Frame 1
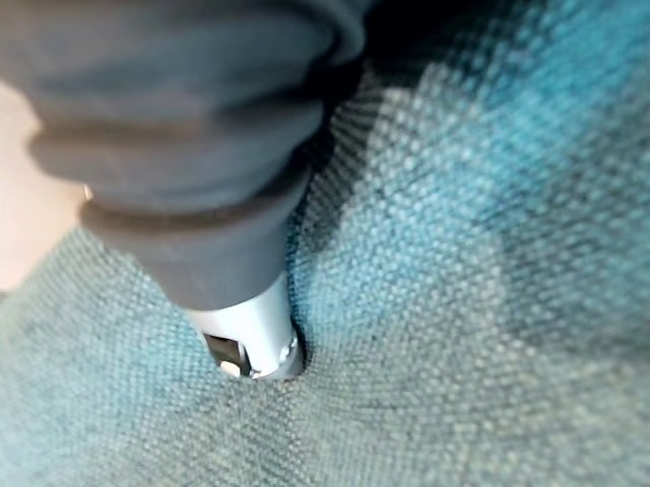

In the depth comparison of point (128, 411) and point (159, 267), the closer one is point (159, 267).
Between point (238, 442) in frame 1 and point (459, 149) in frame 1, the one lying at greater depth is point (238, 442) in frame 1.
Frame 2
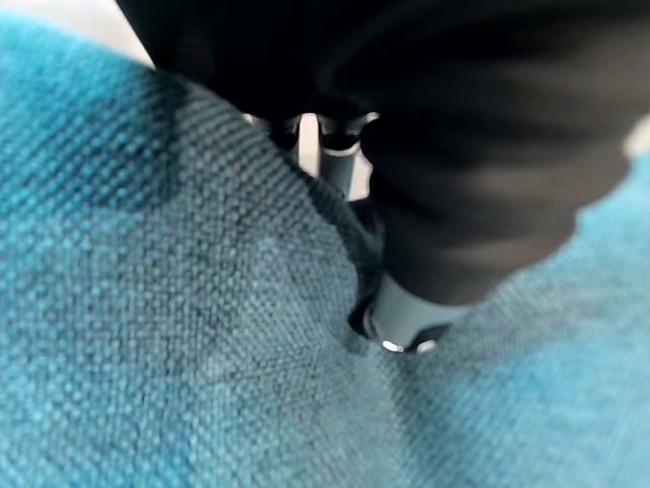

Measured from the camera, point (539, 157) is 4.7cm away.
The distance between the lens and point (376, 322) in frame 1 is 7.1cm.
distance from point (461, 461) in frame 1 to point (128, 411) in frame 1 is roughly 9.9cm
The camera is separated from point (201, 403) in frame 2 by 7.9cm.
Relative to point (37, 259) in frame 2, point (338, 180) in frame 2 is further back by 8.3cm.
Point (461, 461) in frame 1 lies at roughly 6.0cm from the camera.
